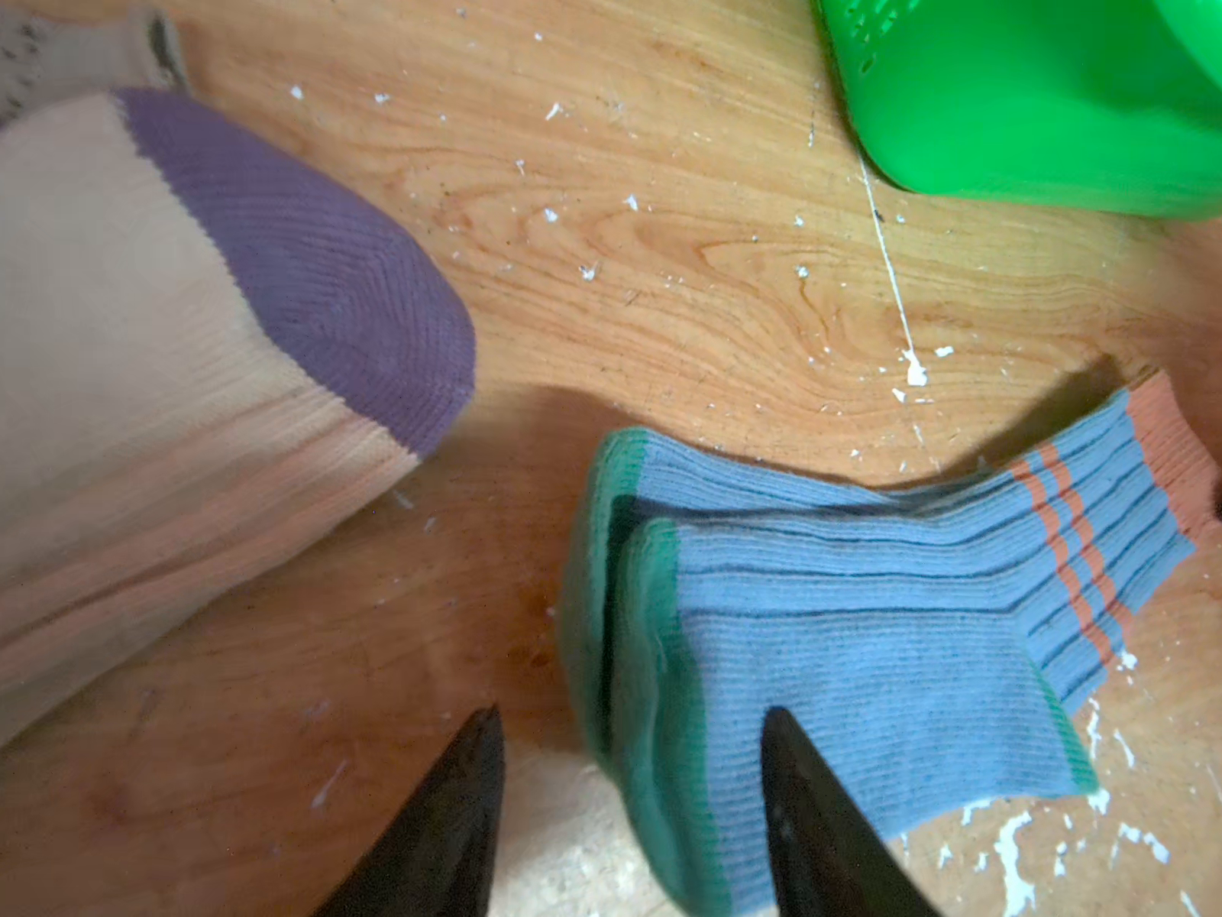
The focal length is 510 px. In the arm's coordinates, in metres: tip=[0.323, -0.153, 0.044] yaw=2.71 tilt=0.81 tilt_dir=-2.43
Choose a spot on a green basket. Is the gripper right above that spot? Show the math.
Green basket: at (1133, 106)
Where the gripper would land: (577, 704)
Gap right in the image: about 0.134 m
Gap up in the image: about 0.146 m
Image right, in the arm's axes = (cos(yaw), sin(yaw)) = (cos(2.71), sin(2.71)) = (-0.908, 0.418)
Image up, in the arm's axes = (-sin(yaw), cos(yaw)) = (-0.418, -0.908)
Move = gap right * image right + gap up * image up = 0.134 * (-0.908, 0.418) + 0.146 * (-0.418, -0.908) = (-0.183, -0.077) m
Target = tip + move = (0.323, -0.153) + (-0.183, -0.077) = (0.140, -0.230) m
Length of the move = sqrt((-0.183)^2 + (-0.077)^2) = 0.199 m
Lined up (within 0.02 m)? 0.199 >= 0.02, so no
